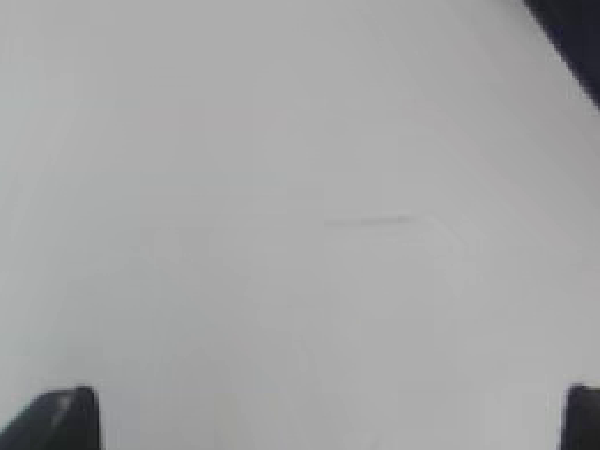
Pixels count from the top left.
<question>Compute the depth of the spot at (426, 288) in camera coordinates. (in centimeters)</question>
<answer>44.6 centimeters.</answer>
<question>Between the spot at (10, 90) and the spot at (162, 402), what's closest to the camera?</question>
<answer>The spot at (162, 402).</answer>
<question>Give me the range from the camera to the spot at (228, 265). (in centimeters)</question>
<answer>45.9 centimeters.</answer>
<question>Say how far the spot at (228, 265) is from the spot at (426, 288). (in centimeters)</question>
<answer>8.0 centimeters.</answer>
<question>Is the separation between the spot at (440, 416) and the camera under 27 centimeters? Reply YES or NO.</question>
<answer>NO.</answer>
